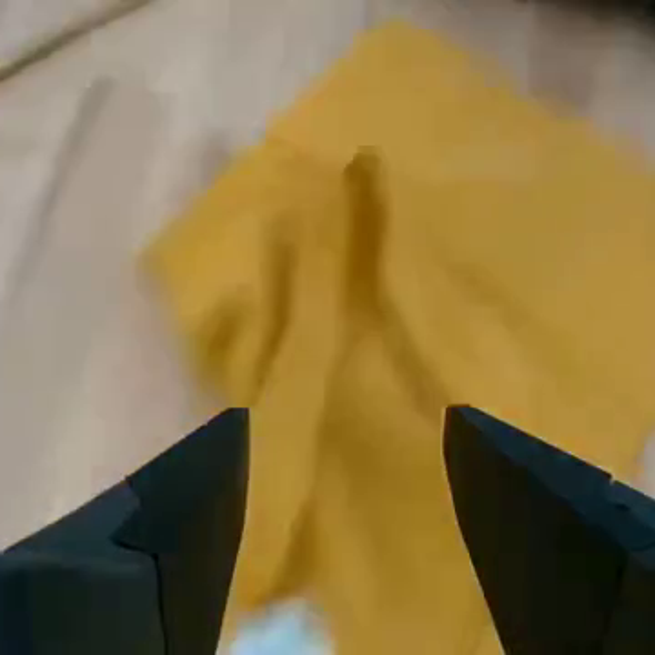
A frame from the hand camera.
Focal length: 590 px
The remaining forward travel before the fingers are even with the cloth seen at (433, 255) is 7 inches.
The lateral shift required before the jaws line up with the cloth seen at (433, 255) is 2 inches right.
